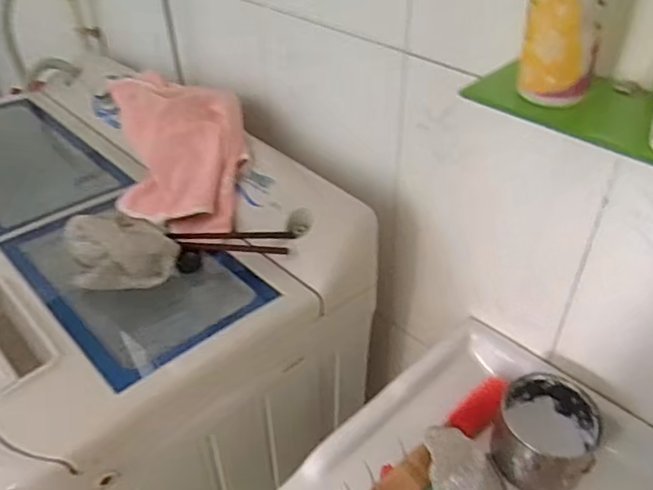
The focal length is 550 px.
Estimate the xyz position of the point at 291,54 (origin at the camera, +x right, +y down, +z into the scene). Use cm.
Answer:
(-4.3, -24.7, 73.1)

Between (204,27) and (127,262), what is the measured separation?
15.93 inches

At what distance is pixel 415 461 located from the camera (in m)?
0.553

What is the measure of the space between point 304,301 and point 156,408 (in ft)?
0.585

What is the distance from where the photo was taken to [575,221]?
51.2 cm

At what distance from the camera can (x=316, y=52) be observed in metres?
0.697

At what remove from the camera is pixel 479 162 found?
56.9 centimetres

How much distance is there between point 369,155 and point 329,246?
0.481 feet

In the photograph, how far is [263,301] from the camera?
0.606m

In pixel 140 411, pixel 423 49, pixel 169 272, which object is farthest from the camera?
pixel 169 272

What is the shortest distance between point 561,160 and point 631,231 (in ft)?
0.301

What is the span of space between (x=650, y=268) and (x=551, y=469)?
0.698 ft

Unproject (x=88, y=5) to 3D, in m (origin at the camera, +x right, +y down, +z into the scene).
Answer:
(-0.439, -0.447, 1.107)

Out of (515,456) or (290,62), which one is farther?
(290,62)

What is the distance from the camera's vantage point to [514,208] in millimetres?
568

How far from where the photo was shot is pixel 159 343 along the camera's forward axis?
65.3 cm

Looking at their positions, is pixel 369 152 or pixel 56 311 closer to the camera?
pixel 56 311

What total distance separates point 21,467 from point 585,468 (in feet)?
1.672

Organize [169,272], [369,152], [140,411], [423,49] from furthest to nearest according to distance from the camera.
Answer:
[369,152]
[169,272]
[423,49]
[140,411]

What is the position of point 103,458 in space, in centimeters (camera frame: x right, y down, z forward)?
(-19.0, 18.4, 49.3)

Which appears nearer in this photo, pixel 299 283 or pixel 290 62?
pixel 299 283

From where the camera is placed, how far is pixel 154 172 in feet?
2.511

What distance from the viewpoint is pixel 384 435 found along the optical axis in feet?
1.902
